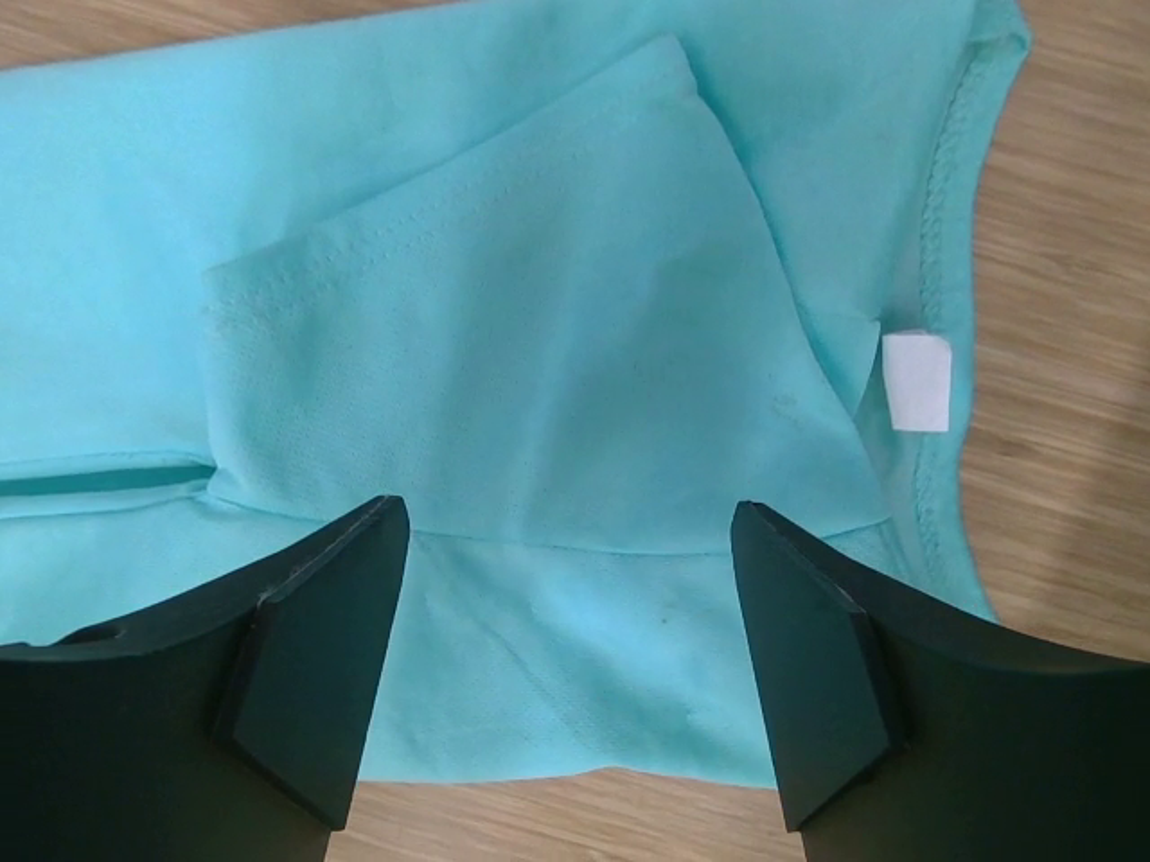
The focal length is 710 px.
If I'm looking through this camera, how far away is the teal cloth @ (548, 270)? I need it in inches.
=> roughly 7.8 in
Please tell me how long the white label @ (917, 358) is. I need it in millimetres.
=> roughly 27 mm
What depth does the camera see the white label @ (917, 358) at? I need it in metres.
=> roughly 0.183 m
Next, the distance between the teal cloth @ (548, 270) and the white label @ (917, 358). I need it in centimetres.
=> roughly 10.1 cm
